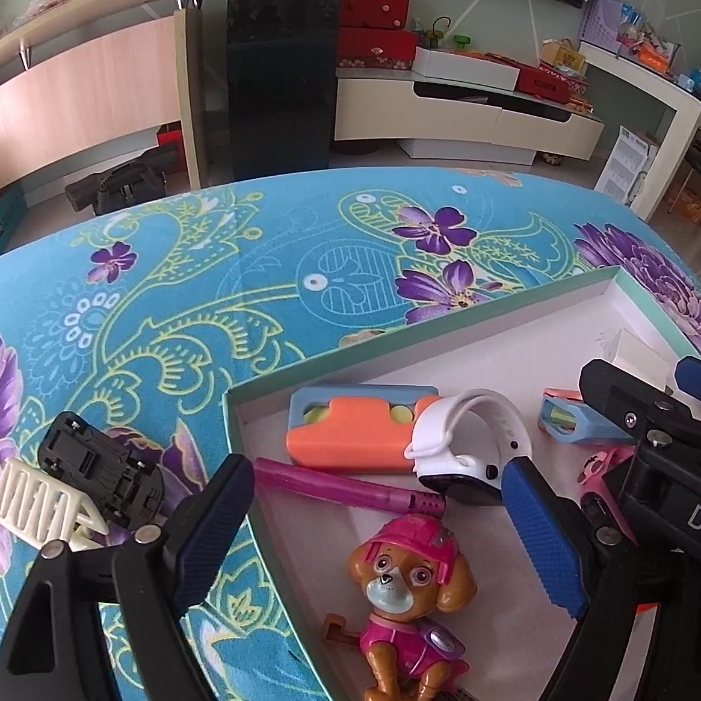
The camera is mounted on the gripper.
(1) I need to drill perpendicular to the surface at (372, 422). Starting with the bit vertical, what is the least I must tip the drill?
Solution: roughly 6 degrees
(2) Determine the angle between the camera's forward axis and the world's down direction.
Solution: roughly 33 degrees
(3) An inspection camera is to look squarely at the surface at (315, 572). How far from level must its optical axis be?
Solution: roughly 86 degrees
